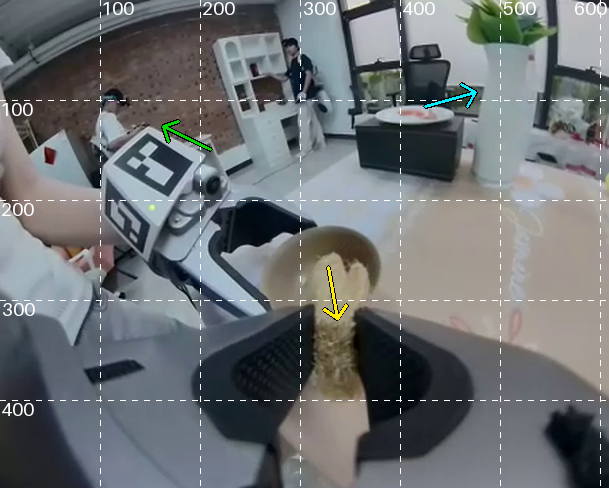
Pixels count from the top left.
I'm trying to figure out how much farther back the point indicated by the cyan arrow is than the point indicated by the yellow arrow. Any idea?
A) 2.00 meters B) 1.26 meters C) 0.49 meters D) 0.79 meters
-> B) 1.26 meters
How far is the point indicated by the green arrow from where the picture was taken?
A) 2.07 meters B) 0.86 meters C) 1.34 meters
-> A) 2.07 meters
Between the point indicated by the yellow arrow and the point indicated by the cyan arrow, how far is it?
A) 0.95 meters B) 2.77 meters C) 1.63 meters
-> B) 2.77 meters
